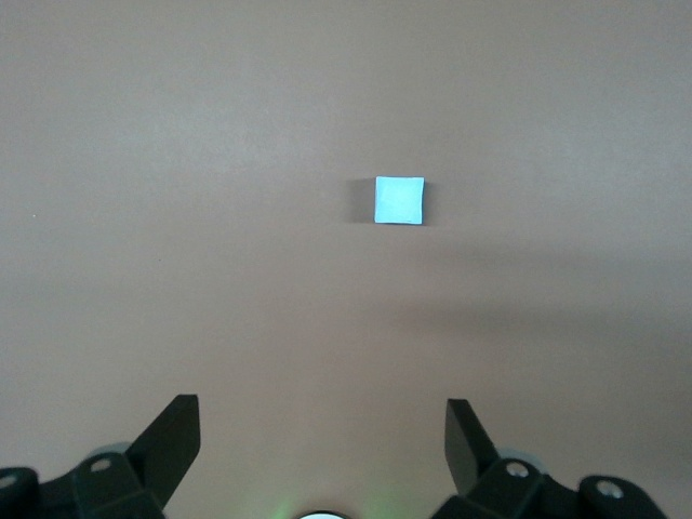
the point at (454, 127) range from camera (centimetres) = 58.6
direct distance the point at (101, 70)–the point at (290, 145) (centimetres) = 28.7
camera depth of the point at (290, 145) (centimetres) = 59.7
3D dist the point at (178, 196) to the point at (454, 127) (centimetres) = 40.9
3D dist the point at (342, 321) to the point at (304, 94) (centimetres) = 33.3
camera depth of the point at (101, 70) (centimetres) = 58.7
